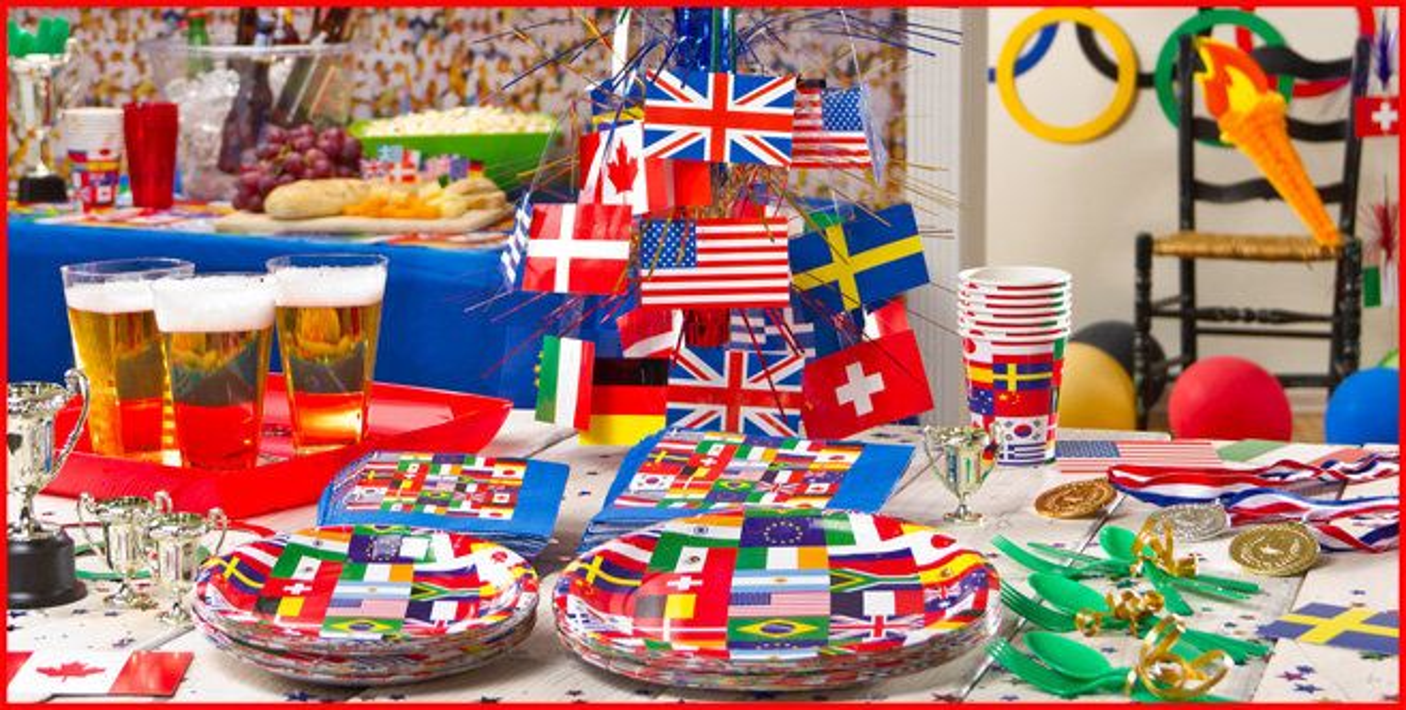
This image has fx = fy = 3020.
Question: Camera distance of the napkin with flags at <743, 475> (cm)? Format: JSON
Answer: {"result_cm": 185.8}

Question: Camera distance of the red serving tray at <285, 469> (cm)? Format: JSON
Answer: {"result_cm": 185.3}

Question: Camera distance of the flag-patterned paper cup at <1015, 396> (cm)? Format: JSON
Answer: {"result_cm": 195.8}

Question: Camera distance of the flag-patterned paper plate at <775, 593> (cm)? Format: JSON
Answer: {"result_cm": 160.8}

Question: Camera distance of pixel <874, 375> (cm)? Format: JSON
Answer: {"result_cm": 199.4}

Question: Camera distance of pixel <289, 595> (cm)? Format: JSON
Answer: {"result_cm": 161.2}

